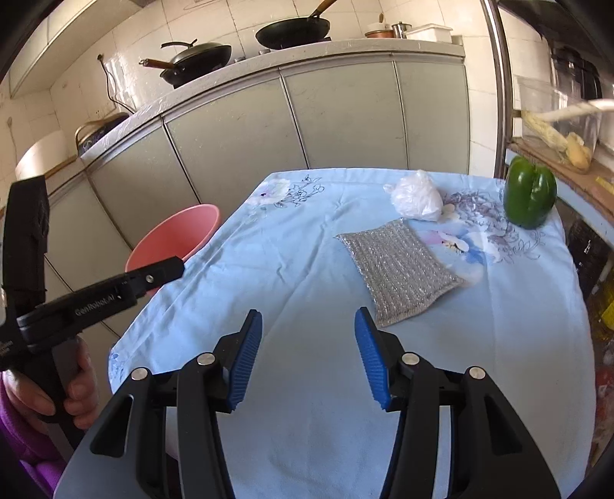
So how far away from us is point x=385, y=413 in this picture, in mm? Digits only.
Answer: 130
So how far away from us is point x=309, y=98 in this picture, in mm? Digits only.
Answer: 623
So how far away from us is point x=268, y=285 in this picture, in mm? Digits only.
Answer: 253
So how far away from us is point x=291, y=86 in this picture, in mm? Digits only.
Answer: 589
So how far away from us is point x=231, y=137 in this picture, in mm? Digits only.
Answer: 647
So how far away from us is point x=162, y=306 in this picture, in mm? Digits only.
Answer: 256
